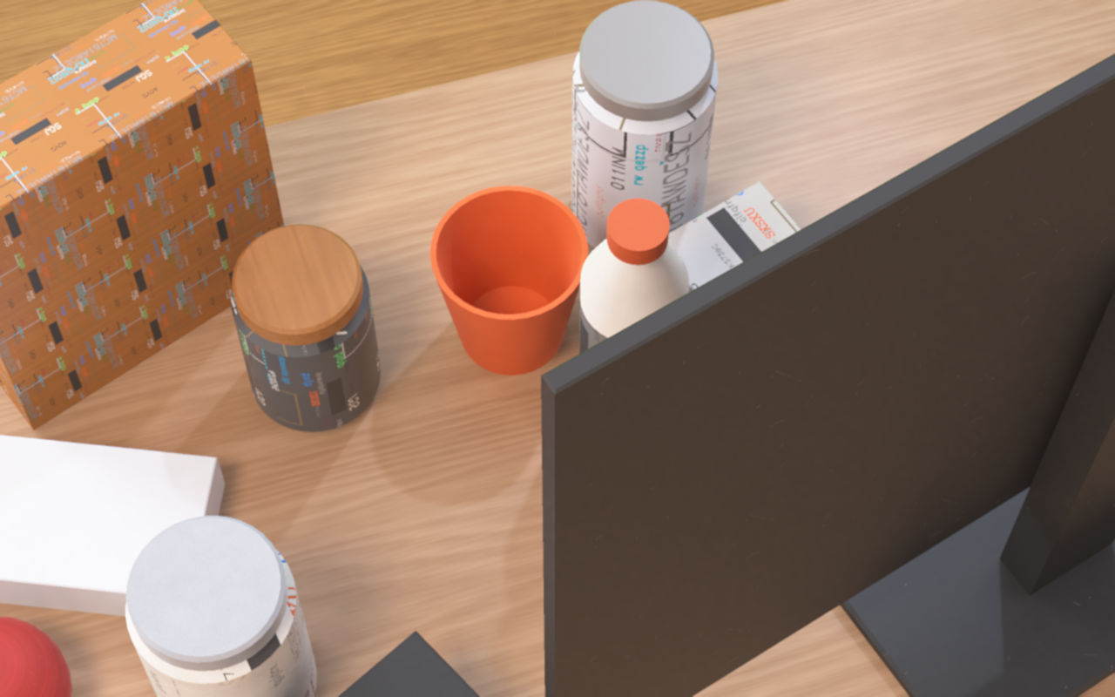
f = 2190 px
the cup range from camera	121.9 centimetres
real distance the jar near column 306, row 328 to the cup near column 510, row 274	16.3 centimetres
the jar near column 306, row 328 depth value	109.3 centimetres
the jar near column 306, row 328 width, estimated	6.9 centimetres
